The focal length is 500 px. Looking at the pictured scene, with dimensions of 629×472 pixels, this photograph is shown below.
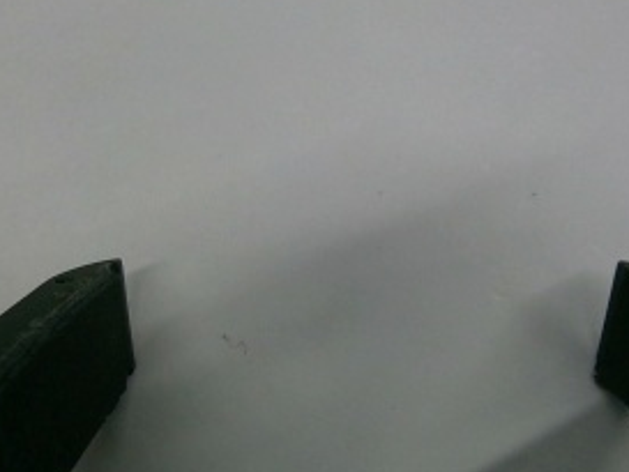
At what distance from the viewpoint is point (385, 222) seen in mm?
116

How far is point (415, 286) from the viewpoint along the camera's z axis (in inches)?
4.28

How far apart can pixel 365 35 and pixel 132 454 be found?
0.398 ft

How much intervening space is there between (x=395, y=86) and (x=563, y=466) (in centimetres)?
9.7

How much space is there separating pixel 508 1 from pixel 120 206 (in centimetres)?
12.6

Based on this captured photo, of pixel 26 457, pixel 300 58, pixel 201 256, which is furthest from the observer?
pixel 300 58

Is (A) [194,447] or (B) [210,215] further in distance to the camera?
(B) [210,215]

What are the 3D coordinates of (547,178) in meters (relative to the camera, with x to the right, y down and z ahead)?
(0.056, -0.014, 0.121)

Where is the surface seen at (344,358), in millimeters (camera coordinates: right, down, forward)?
(6, 25, 102)

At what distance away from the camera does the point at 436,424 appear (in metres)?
0.096

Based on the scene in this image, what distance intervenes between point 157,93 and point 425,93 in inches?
2.82

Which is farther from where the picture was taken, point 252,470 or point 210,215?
point 210,215

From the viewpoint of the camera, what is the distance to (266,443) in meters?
0.095

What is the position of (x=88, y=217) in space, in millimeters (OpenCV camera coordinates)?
(-53, -4, 119)

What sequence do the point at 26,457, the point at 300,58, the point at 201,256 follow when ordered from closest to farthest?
the point at 26,457, the point at 201,256, the point at 300,58

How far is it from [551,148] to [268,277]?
77mm

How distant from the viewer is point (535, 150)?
0.408 ft

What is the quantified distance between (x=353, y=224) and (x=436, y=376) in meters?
0.038

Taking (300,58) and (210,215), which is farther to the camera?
(300,58)

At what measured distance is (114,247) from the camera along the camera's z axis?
0.115 meters

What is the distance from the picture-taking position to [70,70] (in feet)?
0.461

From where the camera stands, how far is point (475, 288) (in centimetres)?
10.8

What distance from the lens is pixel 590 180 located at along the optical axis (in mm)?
120
